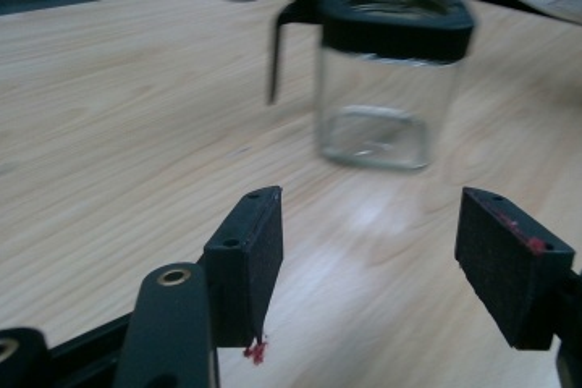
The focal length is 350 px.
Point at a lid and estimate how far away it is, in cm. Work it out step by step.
Pixel: (390, 28)
Edges: (324, 31), (471, 31)
Span in pixels = 471 - 324 = 147 px
Physical span ≈ 6.5 cm
Distance = focal length · physical span / span in pixels = 350 · 6.5 / 147 = 15.5 cm
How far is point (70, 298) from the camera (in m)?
0.137
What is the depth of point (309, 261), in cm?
15.6
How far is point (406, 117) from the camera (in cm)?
18.2
